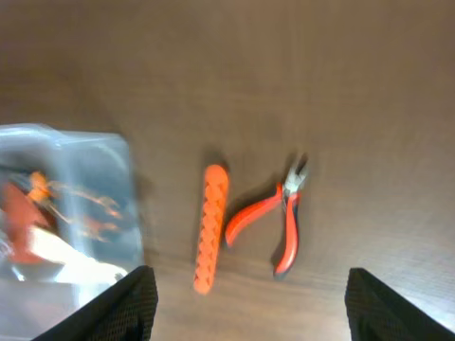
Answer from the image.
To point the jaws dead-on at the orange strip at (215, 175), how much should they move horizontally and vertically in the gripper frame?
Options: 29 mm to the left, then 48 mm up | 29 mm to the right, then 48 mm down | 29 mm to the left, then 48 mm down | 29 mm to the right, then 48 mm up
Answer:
29 mm to the left, then 48 mm down
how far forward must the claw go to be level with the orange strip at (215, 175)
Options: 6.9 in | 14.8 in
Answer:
6.9 in
